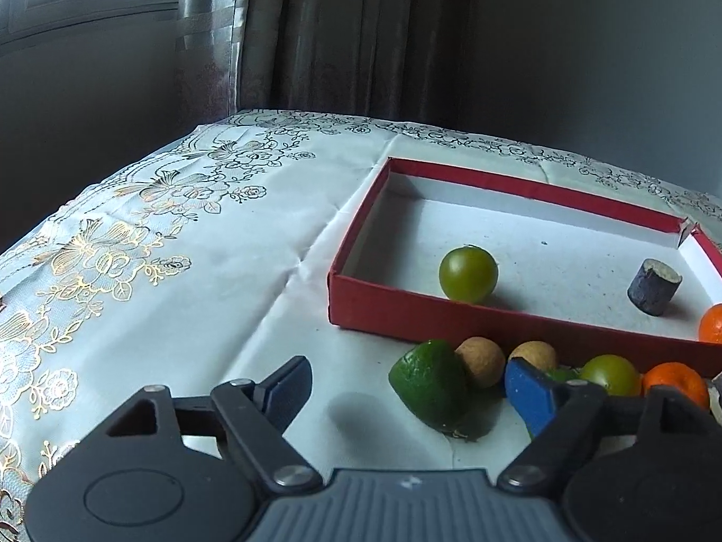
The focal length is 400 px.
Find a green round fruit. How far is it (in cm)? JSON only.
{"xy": [466, 269], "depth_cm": 21.7}
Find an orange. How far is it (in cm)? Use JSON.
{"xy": [675, 375], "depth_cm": 15.8}
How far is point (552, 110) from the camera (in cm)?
109.6
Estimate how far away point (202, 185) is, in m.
0.33
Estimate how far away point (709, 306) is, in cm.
26.7
